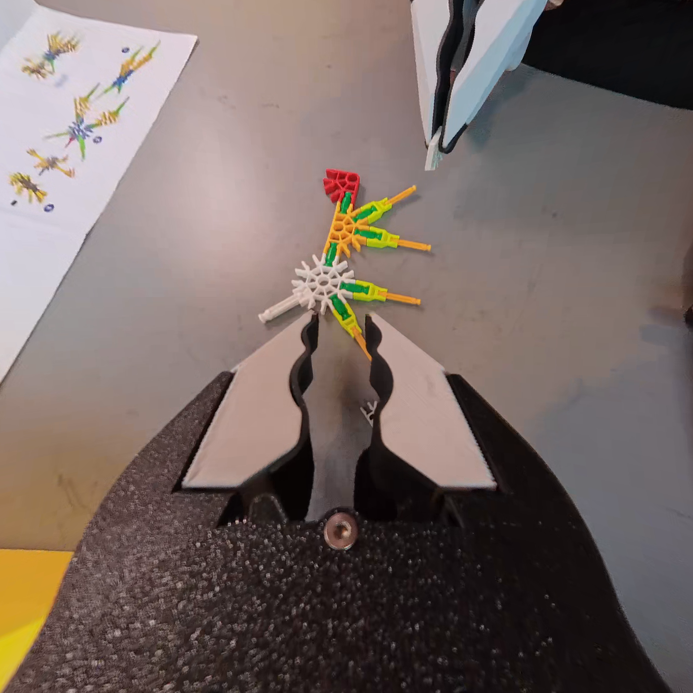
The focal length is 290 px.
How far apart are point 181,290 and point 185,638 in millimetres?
179

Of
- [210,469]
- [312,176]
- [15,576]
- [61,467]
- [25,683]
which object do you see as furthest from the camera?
[312,176]

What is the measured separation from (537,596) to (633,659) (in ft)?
0.046

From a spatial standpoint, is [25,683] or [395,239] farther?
[395,239]

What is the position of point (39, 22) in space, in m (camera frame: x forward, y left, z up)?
(0.242, 0.255, 0.269)

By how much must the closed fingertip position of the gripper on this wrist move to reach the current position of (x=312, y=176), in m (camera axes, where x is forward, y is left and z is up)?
(0.047, 0.023, 0.102)

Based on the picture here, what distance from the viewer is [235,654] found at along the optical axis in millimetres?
39

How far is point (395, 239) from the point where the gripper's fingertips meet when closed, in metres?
0.066

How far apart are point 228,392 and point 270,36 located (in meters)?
0.302

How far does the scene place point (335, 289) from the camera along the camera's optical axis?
173 mm

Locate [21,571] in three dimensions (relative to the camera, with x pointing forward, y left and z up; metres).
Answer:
(0.124, 0.139, -0.096)

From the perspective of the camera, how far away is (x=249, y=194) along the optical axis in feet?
0.647

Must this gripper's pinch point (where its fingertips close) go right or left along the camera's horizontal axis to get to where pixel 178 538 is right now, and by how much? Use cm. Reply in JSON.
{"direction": "left", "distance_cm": 3.1}

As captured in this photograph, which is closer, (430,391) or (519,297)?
(430,391)

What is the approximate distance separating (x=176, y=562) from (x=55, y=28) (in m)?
0.415

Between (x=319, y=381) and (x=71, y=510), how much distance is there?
5.65 inches

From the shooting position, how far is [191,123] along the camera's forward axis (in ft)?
0.700

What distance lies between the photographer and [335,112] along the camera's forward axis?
0.698 feet

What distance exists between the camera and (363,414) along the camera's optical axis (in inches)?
6.29

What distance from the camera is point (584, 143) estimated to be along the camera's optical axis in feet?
0.654

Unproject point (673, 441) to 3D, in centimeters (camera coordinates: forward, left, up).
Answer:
(15.2, -17.0, -4.9)

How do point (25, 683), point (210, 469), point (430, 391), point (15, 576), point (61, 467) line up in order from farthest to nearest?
1. point (61, 467)
2. point (15, 576)
3. point (430, 391)
4. point (210, 469)
5. point (25, 683)

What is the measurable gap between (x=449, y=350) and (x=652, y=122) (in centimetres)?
22.2

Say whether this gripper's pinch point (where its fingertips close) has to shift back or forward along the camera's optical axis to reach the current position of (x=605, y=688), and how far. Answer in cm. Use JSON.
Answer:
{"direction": "back", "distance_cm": 11.6}

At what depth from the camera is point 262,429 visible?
76 mm

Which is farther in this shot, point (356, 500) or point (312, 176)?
point (312, 176)

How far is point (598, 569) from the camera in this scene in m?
0.051
